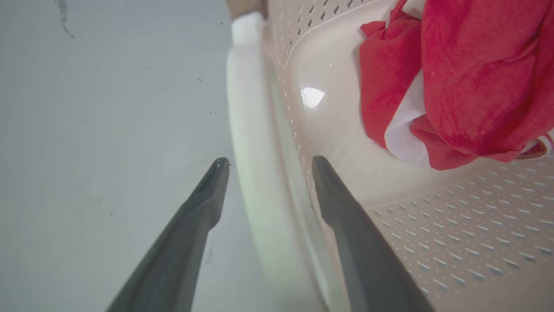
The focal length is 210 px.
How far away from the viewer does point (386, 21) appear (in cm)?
19.2

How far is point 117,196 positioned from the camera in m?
0.24

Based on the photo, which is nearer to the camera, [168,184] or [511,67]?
[511,67]

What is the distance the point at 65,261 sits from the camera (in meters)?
0.25

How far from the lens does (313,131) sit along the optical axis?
22.6 cm

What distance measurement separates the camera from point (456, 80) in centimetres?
14.8

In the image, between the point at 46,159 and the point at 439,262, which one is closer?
the point at 439,262

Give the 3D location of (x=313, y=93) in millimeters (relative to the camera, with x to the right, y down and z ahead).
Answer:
(38, -57, 219)

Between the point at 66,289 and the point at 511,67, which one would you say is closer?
the point at 511,67

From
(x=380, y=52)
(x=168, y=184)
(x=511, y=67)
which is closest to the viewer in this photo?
(x=511, y=67)

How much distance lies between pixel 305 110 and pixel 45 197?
1.064 feet

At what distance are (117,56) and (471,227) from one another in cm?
37.3

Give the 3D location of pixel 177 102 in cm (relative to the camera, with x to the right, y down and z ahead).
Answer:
(-10.4, -4.9, 22.3)

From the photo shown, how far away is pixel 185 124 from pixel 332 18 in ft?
0.59

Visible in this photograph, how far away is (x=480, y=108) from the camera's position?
15.2 centimetres

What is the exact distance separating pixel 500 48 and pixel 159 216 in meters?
0.33

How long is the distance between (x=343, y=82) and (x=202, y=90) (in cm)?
14.5

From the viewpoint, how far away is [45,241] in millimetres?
251

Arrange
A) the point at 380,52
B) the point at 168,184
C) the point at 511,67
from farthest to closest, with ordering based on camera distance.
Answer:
the point at 168,184, the point at 380,52, the point at 511,67

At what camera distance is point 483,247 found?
0.16 m

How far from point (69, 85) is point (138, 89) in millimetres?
79

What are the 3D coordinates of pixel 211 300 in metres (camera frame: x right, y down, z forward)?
(-0.078, 0.183, 0.251)

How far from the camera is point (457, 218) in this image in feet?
0.62
